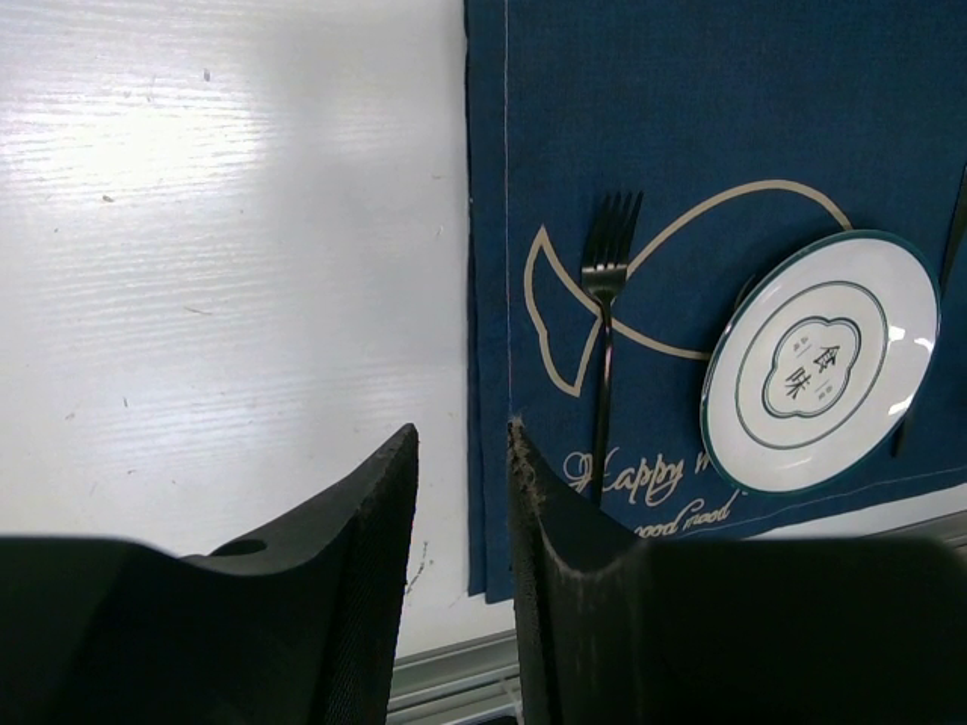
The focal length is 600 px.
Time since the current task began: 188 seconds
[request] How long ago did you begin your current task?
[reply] 188 seconds ago
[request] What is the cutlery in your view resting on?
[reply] A dark blue cloth on a white table
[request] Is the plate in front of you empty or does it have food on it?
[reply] It's empty
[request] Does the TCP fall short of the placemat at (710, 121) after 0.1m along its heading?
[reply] yep
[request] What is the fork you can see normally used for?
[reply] It is used for picking up food and eating it.
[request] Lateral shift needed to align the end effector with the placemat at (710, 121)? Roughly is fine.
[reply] 0.12m right
